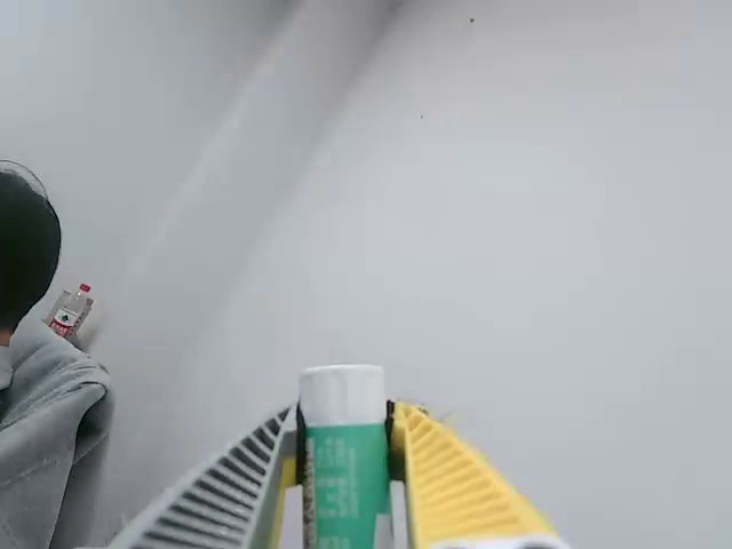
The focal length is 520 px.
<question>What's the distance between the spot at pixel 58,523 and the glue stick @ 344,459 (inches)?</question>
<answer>29.0</answer>
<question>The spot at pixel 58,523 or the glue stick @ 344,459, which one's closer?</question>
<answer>glue stick @ 344,459</answer>
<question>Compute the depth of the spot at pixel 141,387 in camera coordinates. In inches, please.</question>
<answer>60.1</answer>
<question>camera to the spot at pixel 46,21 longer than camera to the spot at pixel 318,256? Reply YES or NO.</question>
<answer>YES.</answer>
